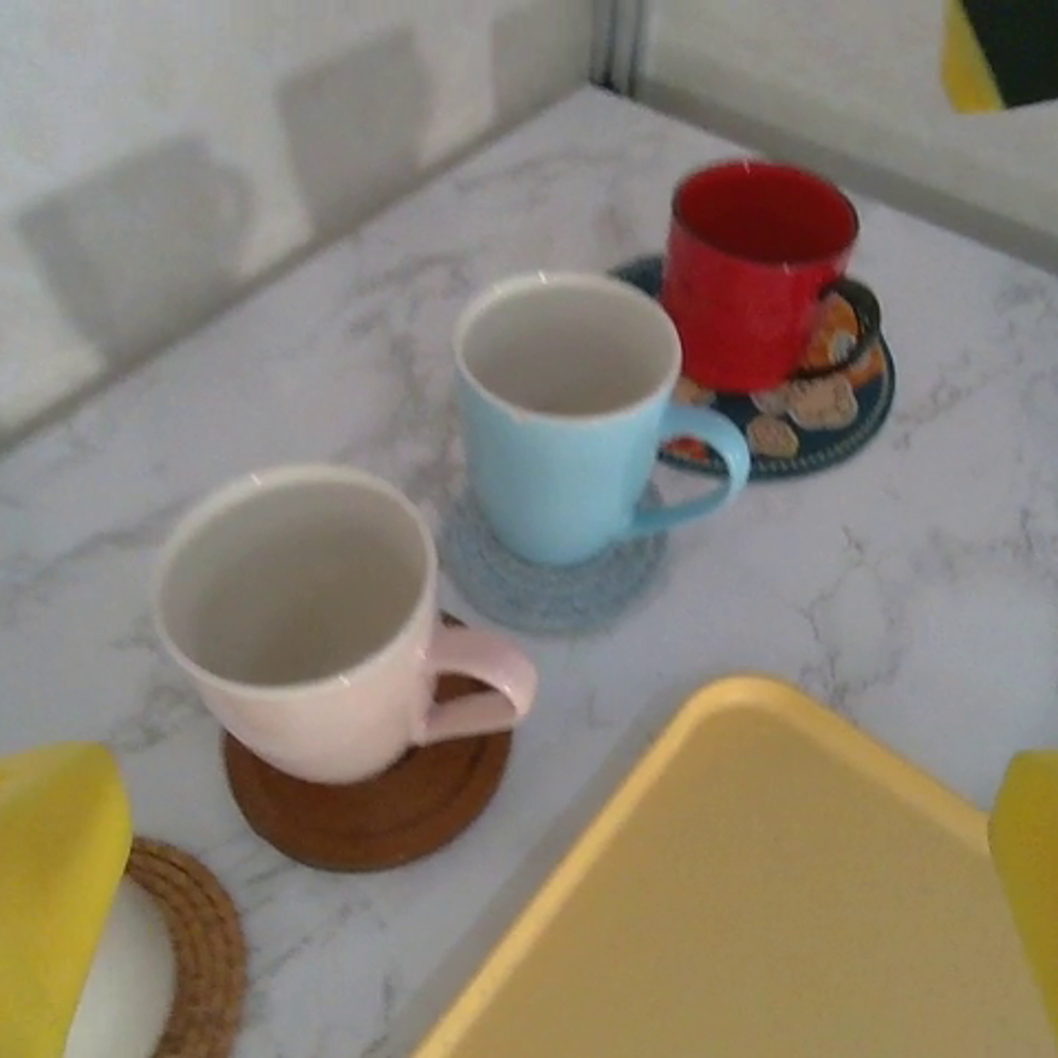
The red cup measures 90 millimeters across.
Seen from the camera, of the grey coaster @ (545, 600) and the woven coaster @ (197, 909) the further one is the grey coaster.
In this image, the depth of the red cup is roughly 461 millimeters.
